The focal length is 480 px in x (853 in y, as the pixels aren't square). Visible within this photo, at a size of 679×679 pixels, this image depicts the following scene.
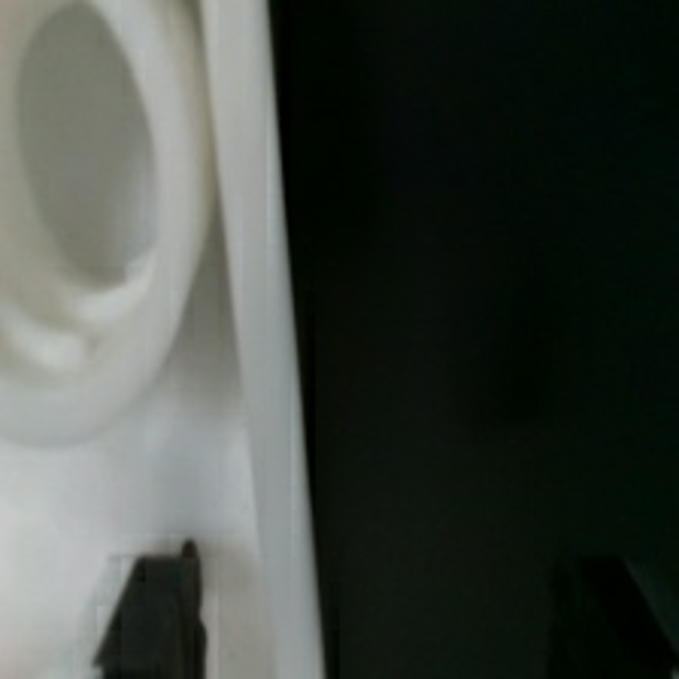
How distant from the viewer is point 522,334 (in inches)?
4.29

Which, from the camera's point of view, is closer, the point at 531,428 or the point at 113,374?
the point at 113,374

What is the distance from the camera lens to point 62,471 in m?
0.101

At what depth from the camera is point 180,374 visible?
0.329 ft

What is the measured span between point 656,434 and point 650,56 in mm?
51

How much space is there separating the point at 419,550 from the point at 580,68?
69 mm

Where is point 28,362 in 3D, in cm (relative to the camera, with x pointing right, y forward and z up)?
(-5.9, 9.0, -0.3)

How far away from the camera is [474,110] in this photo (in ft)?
0.324

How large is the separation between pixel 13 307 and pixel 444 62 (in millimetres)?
87

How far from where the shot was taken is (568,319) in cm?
10.9

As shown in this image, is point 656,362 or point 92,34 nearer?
point 92,34

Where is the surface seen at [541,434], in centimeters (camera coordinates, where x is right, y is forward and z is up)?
(4.7, 11.4, -1.3)

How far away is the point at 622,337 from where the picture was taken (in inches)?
4.40

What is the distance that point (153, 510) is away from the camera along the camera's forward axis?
10.5 centimetres

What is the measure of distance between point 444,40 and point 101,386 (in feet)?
0.249

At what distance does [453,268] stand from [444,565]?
42 millimetres

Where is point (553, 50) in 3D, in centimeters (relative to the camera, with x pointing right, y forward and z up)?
(4.3, 9.8, 3.3)

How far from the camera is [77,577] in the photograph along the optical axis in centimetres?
10.6

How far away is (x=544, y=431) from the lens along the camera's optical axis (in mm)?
114

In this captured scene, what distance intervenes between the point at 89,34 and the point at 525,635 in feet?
0.412

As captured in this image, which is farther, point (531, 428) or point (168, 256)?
point (531, 428)
